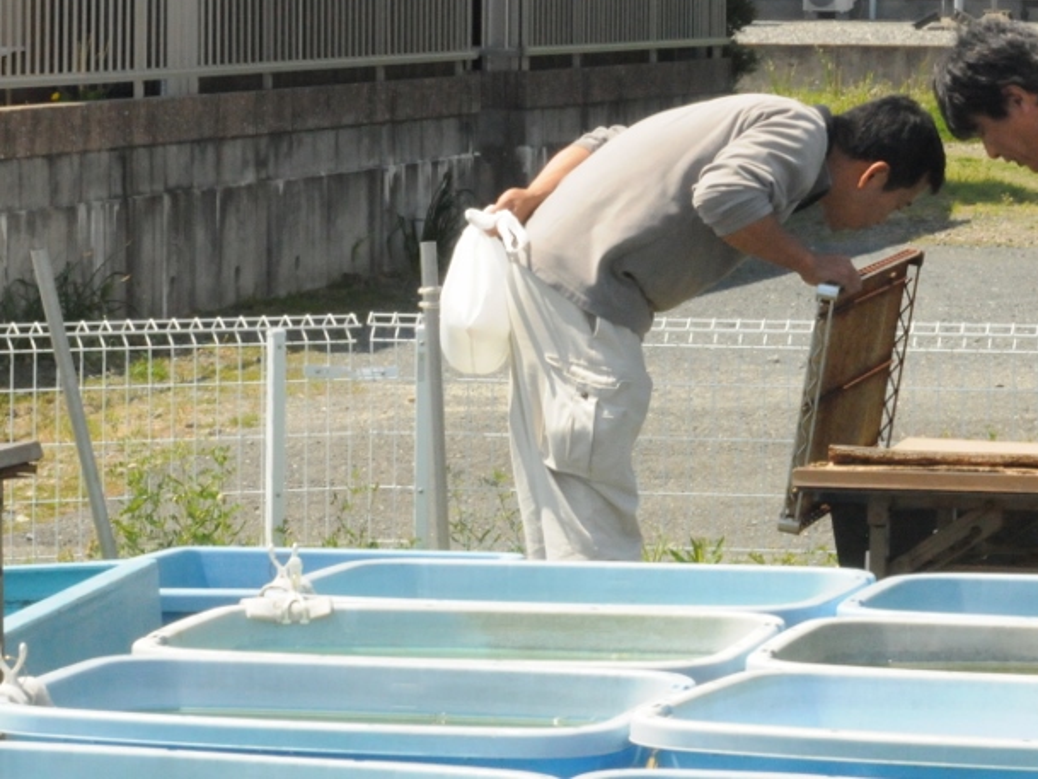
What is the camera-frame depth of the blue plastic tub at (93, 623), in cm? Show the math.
Edge pixels: (4, 619), (162, 619)
Actual span across the line of sight ~ 22.4 cm
Span in the image = 162 - 4 = 158 px
Focal length ~ 4310 px
Distance from the camera = focal length * actual span / span in the image = 4310 * 22.4 / 158 = 611.0 cm
